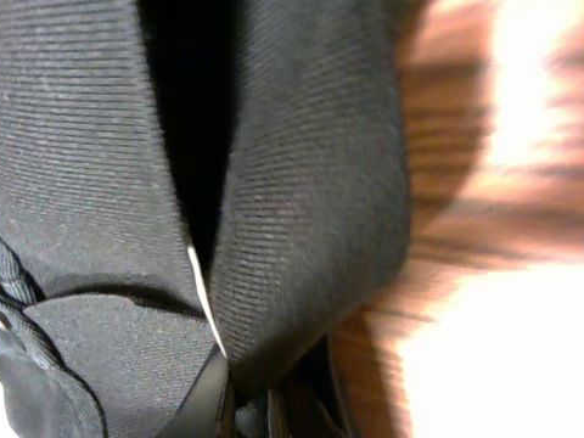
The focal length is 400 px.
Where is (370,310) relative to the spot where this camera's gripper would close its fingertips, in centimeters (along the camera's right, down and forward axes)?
(3.3, -0.7, 2.6)

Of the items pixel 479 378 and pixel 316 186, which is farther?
pixel 479 378

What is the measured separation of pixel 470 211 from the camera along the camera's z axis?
9.8 centimetres

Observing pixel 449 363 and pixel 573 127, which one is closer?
pixel 573 127

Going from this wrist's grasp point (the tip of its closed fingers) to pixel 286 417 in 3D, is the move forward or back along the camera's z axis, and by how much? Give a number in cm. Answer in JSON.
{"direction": "back", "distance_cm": 3.6}

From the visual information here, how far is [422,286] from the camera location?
110 millimetres

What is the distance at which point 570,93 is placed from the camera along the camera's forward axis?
8.2cm

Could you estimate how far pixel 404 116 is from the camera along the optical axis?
0.097 metres

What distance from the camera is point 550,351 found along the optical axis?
10.0cm

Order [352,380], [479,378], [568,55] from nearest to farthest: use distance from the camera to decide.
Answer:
[568,55]
[479,378]
[352,380]

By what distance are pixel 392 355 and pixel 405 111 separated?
7.1 centimetres

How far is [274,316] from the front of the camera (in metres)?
0.087

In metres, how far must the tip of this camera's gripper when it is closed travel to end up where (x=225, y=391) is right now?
0.029

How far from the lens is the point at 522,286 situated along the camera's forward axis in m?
0.098

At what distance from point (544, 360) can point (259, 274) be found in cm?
7.2

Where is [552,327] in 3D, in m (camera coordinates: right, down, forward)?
(0.060, 0.025, 0.098)

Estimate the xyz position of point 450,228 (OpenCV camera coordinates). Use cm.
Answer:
(3.9, 0.2, 10.1)

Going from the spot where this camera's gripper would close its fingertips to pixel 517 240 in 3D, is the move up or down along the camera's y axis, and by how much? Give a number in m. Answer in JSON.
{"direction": "up", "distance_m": 0.030}

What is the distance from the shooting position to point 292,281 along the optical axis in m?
0.087

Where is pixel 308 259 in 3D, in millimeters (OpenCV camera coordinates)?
(3, 9, 87)

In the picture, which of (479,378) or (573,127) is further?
(479,378)

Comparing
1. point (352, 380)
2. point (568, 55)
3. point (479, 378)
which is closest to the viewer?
point (568, 55)

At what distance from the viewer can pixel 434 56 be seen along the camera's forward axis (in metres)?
0.090

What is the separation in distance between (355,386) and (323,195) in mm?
78

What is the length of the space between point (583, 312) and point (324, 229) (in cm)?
6.0

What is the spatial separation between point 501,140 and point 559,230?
0.075ft
